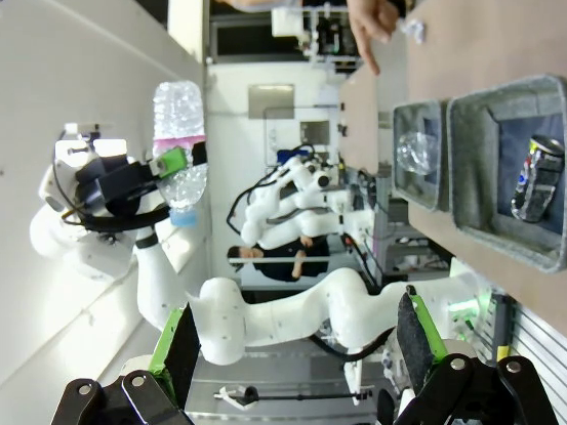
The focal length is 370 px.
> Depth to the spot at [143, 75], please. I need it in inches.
135.2 inches.
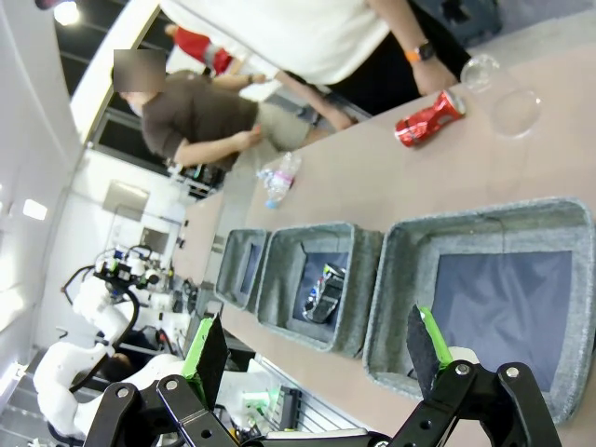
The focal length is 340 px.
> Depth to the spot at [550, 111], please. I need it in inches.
14.0 inches.
